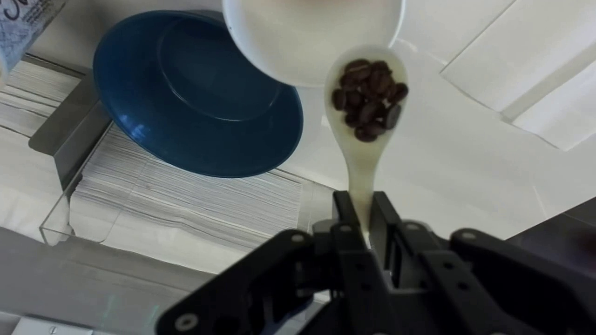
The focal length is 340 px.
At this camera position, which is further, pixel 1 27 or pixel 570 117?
pixel 570 117

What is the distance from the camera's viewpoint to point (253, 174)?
342 millimetres

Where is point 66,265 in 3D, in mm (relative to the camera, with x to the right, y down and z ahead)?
(-265, 109, 387)

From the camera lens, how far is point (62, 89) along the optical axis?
0.330 metres

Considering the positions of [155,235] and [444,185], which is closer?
[155,235]

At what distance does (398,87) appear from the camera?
0.158 metres

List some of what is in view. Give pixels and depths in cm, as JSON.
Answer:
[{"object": "spoon", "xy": [361, 168], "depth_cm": 16.4}]

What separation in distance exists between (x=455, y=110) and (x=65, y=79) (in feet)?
1.266

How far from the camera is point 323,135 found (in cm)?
38.4

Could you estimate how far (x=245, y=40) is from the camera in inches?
7.28

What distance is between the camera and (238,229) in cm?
37.1

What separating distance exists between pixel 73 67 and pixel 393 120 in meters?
0.342

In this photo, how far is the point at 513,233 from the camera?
19.15 inches

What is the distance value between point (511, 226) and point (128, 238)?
1.606ft

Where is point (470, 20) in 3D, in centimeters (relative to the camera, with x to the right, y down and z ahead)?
(13.5, -11.9, 27.2)

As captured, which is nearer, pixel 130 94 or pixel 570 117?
pixel 130 94

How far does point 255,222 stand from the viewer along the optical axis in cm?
38.2
